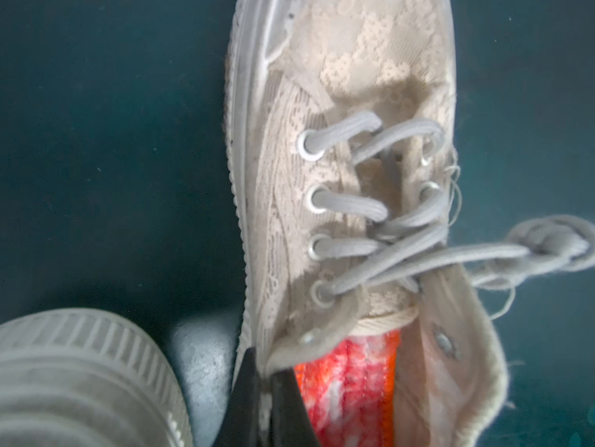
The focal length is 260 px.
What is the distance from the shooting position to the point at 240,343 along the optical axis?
0.395 ft

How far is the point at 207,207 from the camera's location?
116 millimetres

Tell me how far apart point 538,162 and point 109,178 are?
0.26 meters

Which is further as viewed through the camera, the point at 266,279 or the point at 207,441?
the point at 207,441

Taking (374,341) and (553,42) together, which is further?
(553,42)

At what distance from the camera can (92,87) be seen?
9.6 centimetres

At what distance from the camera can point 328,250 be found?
0.274ft

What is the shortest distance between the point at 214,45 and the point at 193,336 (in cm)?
12.5

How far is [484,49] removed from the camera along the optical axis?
0.17 meters

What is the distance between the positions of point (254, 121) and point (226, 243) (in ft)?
0.20

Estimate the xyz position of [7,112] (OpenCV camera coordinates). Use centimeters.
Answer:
(-11.2, -4.0, 8.6)

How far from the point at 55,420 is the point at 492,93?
0.815 ft

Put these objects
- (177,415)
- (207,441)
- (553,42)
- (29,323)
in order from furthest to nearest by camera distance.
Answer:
(553,42) → (207,441) → (177,415) → (29,323)

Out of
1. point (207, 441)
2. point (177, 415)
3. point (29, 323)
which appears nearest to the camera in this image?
point (29, 323)

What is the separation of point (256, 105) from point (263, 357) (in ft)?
0.24

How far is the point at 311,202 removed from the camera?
83 mm

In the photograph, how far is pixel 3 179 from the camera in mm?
87

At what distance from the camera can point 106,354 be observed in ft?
0.27

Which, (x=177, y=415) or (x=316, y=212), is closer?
(x=316, y=212)

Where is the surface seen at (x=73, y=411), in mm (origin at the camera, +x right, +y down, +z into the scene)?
(-65, 51, 68)

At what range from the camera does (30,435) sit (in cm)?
6.1

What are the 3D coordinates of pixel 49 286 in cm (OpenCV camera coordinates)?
(-10.2, 2.4, 9.5)

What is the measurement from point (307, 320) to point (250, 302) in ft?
0.07
